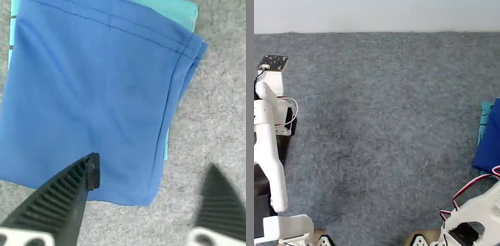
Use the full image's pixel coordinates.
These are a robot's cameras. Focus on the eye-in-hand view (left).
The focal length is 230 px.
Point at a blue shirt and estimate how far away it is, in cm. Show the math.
Position in the image: (97, 87)
Opposite edges: (7, 80), (176, 106)
Span in the image = sqrt((176 - 7)**2 + (106 - 80)**2) = 171 px
True span ~ 13.5 cm
Distance from the camera = focal length * true span / span in the image = 230 * 13.5 / 171 = 18.2 cm
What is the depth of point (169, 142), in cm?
24.6
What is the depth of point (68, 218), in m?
0.09
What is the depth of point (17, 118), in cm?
18.2
